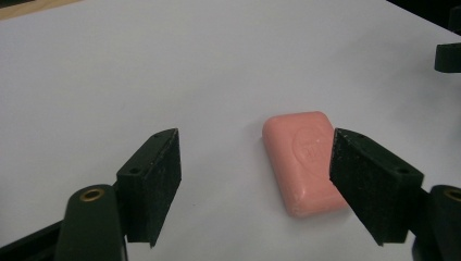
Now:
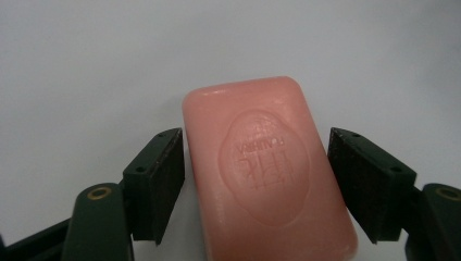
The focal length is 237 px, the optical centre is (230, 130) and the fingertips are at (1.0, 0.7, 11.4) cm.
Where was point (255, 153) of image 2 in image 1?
[309, 146]
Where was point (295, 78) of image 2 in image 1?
[323, 112]
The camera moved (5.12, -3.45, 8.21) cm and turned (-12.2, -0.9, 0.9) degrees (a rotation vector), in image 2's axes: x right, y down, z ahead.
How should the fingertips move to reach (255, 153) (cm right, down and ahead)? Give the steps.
In image 1: (309, 146)
Lens distortion: small
With the camera's turn undone = (309, 146) rotated by (12.2, 0.9, -0.9) degrees = (314, 94)
Shift in x = 314 - 255 = 59 px
Pixels from centre = 314 - 230 = 84 px
Depth = (focal length * move right - pixels from centre * move ahead) / shift = (237 * 5.12 - 84 * 8.21) / 59 = (1213.44 - 689.64) / 59 = 523.8 / 59 = 8.9 cm
Right of the camera = (x - centre x) * depth / focal length = (255 - 230) * 8.9 / 237 = 0.9 cm
Down from the camera = (y - centre y) * depth / focal length = (153 - 130) * 8.9 / 237 = 0.9 cm
From the fingertips = (right, down, depth) - fingertips = (0.9, 0.9, 8.9) - (1.0, 0.7, 11.4) = (-0.1, 0.2, -2.5) cm
If I closed now, would that point be between the fingertips? yes
